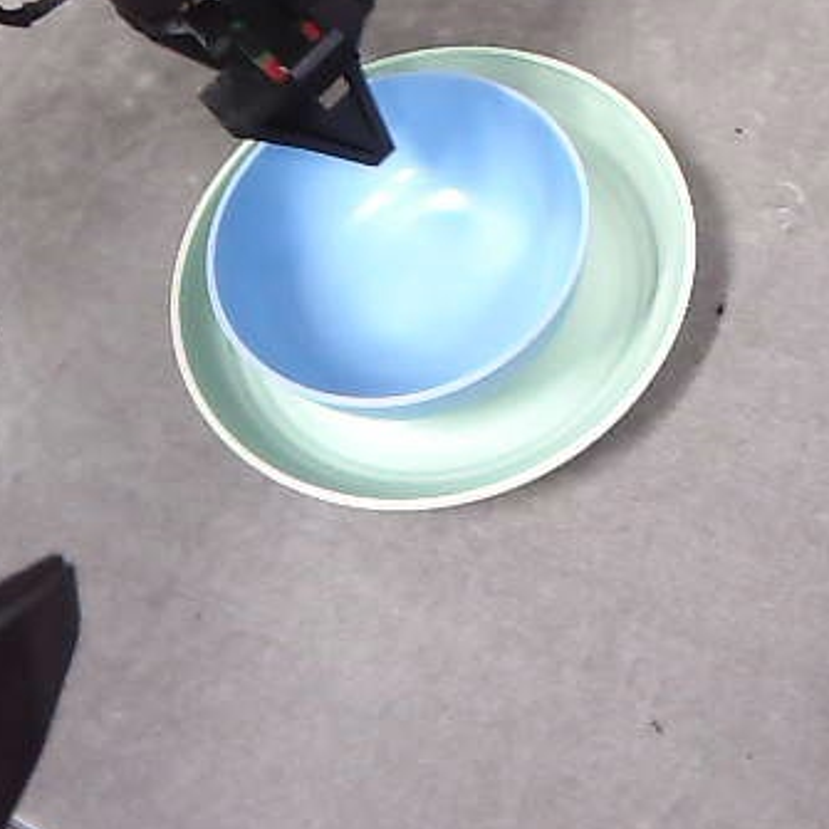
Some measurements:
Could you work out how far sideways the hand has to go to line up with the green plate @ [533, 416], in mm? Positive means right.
20
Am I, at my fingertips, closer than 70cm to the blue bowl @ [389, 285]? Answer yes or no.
yes
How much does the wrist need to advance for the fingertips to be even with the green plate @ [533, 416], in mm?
260
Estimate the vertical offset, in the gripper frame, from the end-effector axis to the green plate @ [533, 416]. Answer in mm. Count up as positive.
-107
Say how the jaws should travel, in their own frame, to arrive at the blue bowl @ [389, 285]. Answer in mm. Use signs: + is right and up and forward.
[-35, -74, 311]
